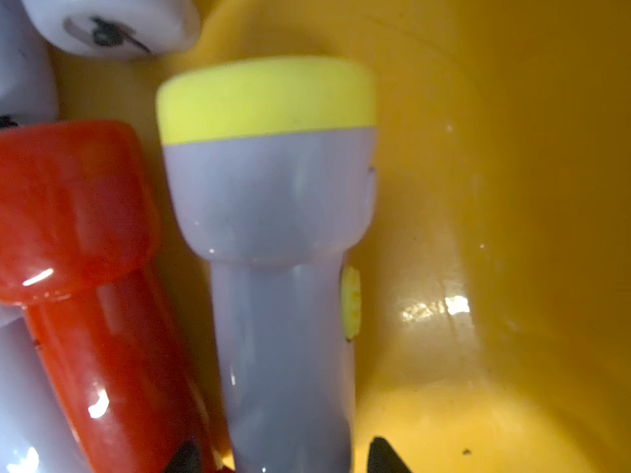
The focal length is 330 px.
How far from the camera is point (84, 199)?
65mm

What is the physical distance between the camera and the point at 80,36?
70 mm

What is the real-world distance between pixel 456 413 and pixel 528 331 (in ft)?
0.107

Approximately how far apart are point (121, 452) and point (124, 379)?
1.9 centimetres

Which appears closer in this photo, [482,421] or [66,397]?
[66,397]

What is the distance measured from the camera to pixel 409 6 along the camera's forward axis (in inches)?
3.56

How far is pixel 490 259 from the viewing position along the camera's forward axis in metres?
0.101

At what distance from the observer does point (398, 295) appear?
0.343 feet

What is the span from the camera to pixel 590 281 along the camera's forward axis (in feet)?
0.327

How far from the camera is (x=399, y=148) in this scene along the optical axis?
97mm

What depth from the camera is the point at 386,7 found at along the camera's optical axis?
91 mm

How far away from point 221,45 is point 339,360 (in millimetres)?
86

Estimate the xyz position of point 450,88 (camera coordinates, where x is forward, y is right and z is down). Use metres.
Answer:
(0.093, 0.034, -0.035)

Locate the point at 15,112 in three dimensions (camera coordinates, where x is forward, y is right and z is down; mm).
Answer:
(76, -75, -29)

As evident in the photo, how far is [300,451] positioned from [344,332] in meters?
0.029

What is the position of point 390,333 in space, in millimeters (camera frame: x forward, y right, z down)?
(107, 23, 29)

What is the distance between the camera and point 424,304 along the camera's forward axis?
0.343ft

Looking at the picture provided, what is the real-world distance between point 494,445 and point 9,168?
0.149m

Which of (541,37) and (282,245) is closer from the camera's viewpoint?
(282,245)

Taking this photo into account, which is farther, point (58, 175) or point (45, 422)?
point (45, 422)
